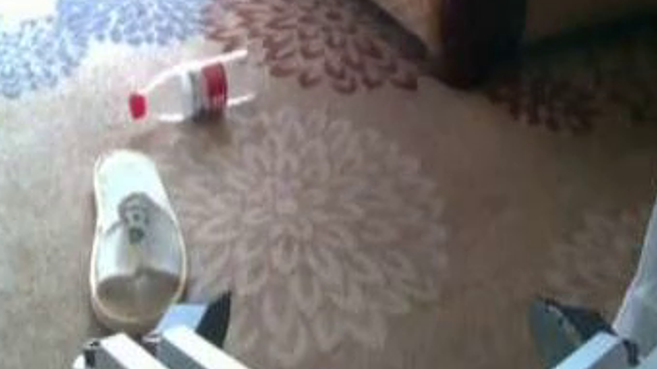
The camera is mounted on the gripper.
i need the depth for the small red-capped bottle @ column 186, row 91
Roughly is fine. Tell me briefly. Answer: It's roughly 97 centimeters from the lens.
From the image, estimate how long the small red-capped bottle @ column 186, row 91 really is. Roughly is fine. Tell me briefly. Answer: I'd say 21 centimeters.
